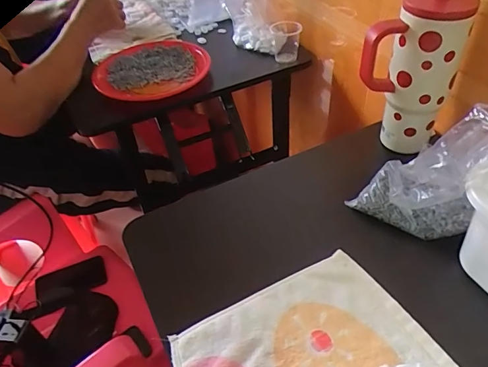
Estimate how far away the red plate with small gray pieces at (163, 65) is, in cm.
83.6
